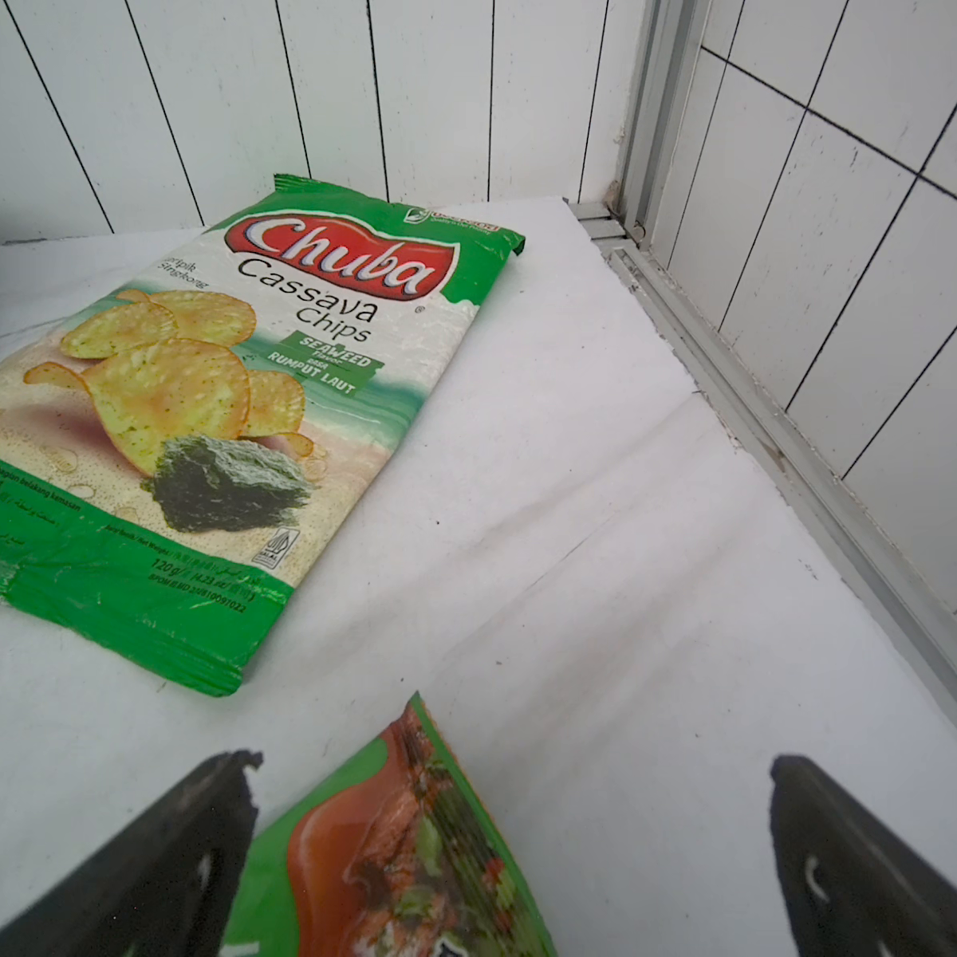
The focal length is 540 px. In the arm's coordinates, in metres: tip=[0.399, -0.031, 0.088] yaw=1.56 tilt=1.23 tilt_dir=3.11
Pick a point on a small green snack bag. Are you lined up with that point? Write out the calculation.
Small green snack bag: at (394, 854)
Where the gripper would land if lowered straight down: (507, 853)
Error right in the image ≈ -0.028 m
Error up in the image ≈ -0.001 m
Image right, in the arm's axes = (cos(yaw), sin(yaw)) = (cos(1.56), sin(1.56)) = (0.011, 1.000)
Image up, in the arm's axes = (-sin(yaw), cos(yaw)) = (-1.000, 0.011)
Move = error right × image right + error up × image up = -0.028 × (0.011, 1.000) + (-0.001) × (-1.000, 0.011) = (0.001, -0.028) m
Goal = tip + move = (0.399, -0.031) + (0.001, -0.028) = (0.400, -0.059) m
Length of the move = √(0.001² + (-0.028)²) = 0.028 m
Lined up (within 0.02 m)? 0.028 ≥ 0.02, so no
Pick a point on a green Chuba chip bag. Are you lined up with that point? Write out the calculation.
Green Chuba chip bag: at (180, 415)
Where the gripper would land if lowered straight down: (507, 853)
Error right in the image ≈ -0.138 m
Error up in the image ≈ 0.142 m
Image right, in the arm's axes = (cos(yaw), sin(yaw)) = (cos(1.56), sin(1.56)) = (0.011, 1.000)
Image up, in the arm's axes = (-sin(yaw), cos(yaw)) = (-1.000, 0.011)
Move = error right × image right + error up × image up = -0.138 × (0.011, 1.000) + 0.142 × (-1.000, 0.011) = (-0.144, -0.136) m
Goal = tip + move = (0.399, -0.031) + (-0.144, -0.136) = (0.255, -0.167) m
Length of the move = √((-0.144)² + (-0.136)²) = 0.198 m
Lined up (within 0.02 m)? 0.198 ≥ 0.02, so no
